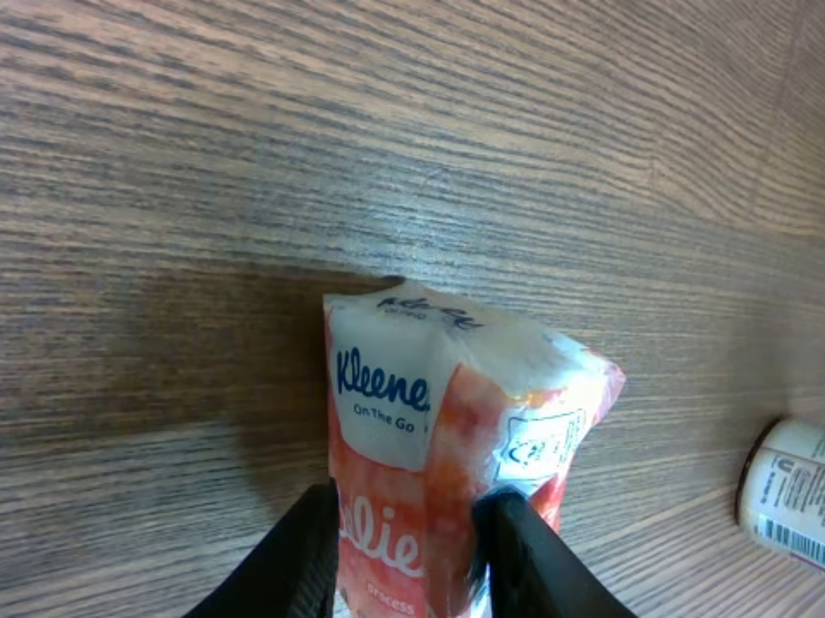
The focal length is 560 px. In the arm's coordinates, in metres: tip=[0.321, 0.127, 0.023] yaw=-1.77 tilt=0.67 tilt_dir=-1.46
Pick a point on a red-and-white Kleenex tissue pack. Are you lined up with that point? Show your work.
Red-and-white Kleenex tissue pack: pixel (473, 393)
Going straight down, the gripper lands at: (410, 511)
Offset right in the picture ≈ 0.002 m
Offset up in the picture ≈ 0.025 m
Picture right, in the arm's axes = (cos(yaw), sin(yaw)) = (cos(-1.77), sin(-1.77)) = (-0.198, -0.980)
Picture up, in the arm's axes = (-sin(yaw), cos(yaw)) = (0.980, -0.198)
Move = offset right × picture right + offset up × picture up = 0.002 × (-0.198, -0.980) + 0.025 × (0.980, -0.198) = (0.024, -0.007) m
New position = tip + move = (0.321, 0.127) + (0.024, -0.007) = (0.345, 0.120) m
Length of the move = √(0.024² + (-0.007)²) = 0.025 m
Lined up (within 0.02 m)? 0.025 ≥ 0.02, so no
